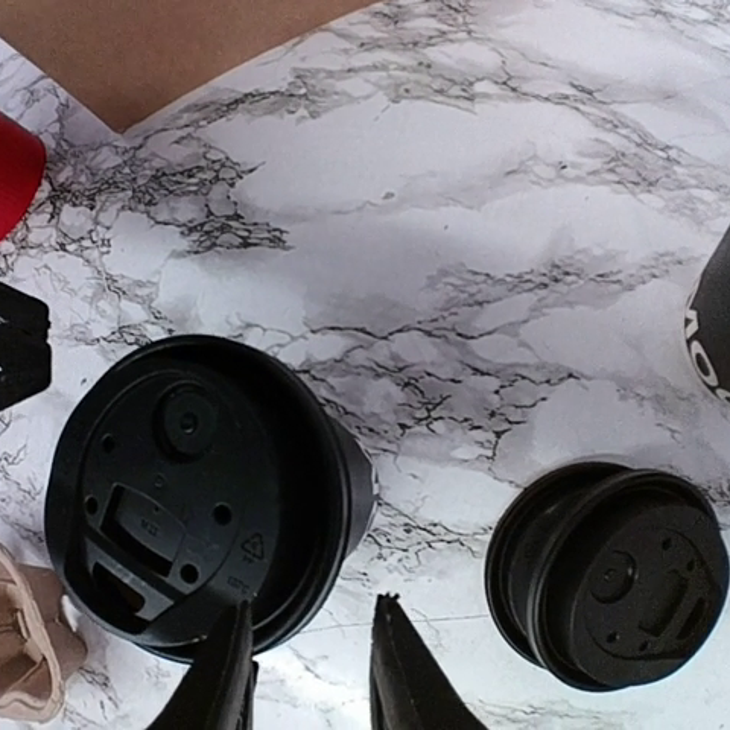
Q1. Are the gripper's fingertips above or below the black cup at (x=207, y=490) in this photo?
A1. below

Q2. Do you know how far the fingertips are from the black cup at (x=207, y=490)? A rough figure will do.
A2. 4 cm

